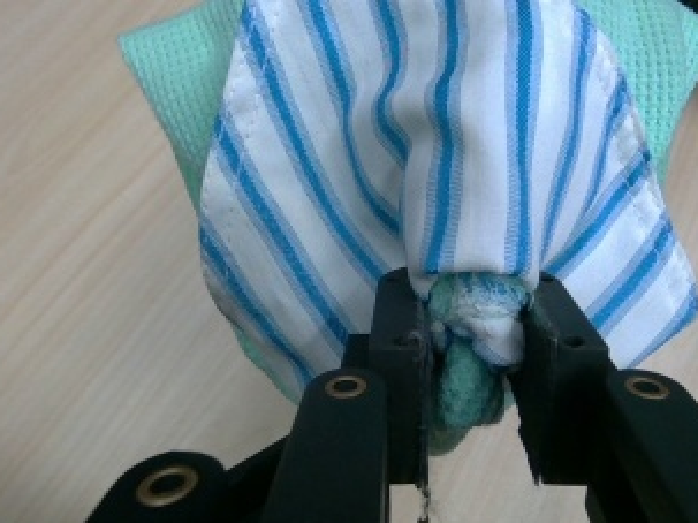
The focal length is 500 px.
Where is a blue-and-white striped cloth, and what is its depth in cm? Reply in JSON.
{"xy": [429, 146], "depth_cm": 8.9}
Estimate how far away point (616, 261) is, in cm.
10.4
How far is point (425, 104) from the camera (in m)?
0.09
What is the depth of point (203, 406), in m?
0.23
